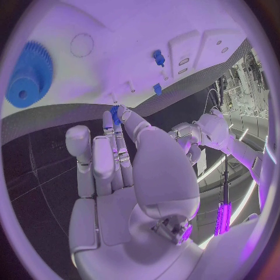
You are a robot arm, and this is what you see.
Looking at this photo, is pixel <196, 82> farther from the camera than pixel <152, 82>?
Answer: Yes
Quick one: pixel <87, 78> or pixel <108, 101>, which is farther out from the camera?
Answer: Pixel <108, 101>
Depth estimate for pixel <189, 61>, please.
Answer: ~11.4 cm
Estimate the true distance between pixel <87, 78> and pixel <108, 101>.
Answer: ~9.3 cm
Check: pixel <131, 69> nearer than 6 cm to camera?
Answer: No
what depth is pixel <168, 54> at
Answer: ~10.0 cm
Q: distance between pixel <168, 54> and pixel <189, 61>?
Answer: ~6.0 cm
